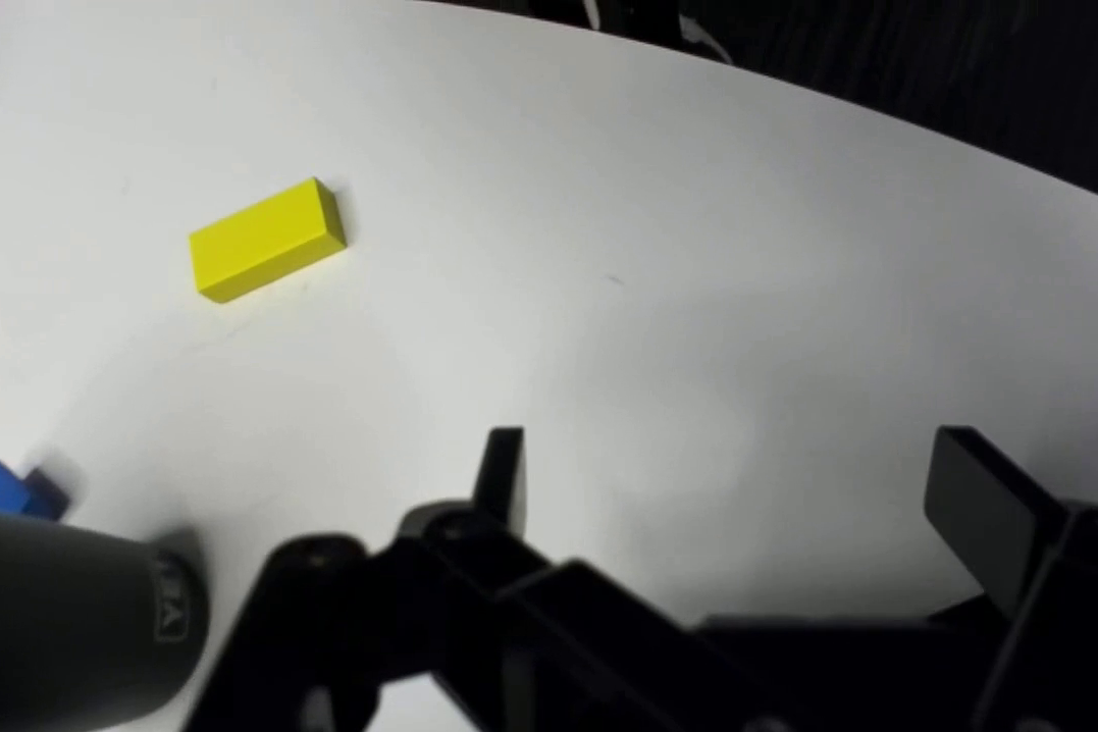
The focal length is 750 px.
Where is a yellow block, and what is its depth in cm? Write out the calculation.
Position in the image: (265, 240)
Edge pixels: (193, 274), (339, 208)
Span in the image = sqrt((339 - 193)^2 + (274 - 208)^2) = 160 px
Actual span ≈ 6.3 cm
Distance = focal length * actual span / span in the image = 750 * 6.3 / 160 = 29.5 cm
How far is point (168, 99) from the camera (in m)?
0.35
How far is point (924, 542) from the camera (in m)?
0.22
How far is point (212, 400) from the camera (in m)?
0.29
